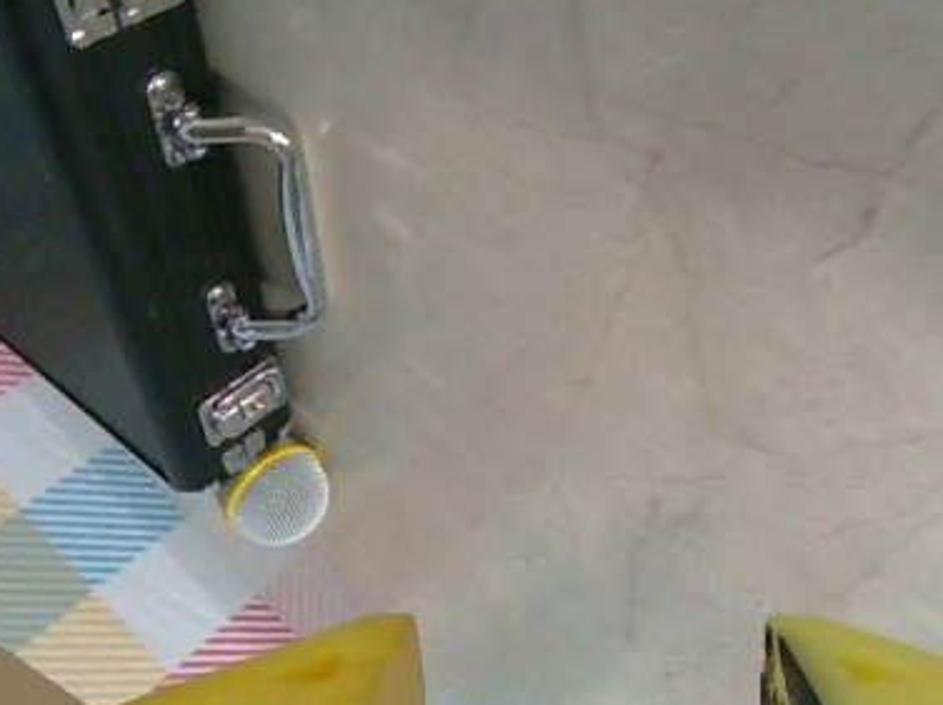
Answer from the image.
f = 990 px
If a marble started at the chrome handle and rolled straight toward the left edge of the photo, would it cross the photo's centre line? Answer in JSON.
Answer: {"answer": "no"}
To tow the chrome handle further from the centre of the photo, which side of it should the rope be tied to, left or right? Answer in JSON.
Answer: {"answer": "left"}
